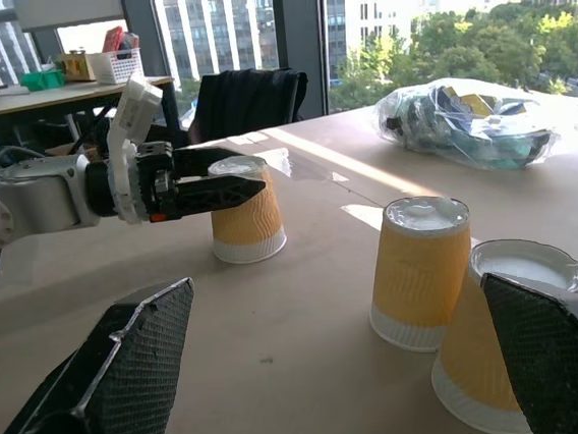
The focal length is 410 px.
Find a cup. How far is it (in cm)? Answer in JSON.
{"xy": [423, 250], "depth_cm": 23.8}
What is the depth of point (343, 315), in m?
0.31
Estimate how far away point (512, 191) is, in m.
0.47
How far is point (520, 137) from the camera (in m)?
0.47
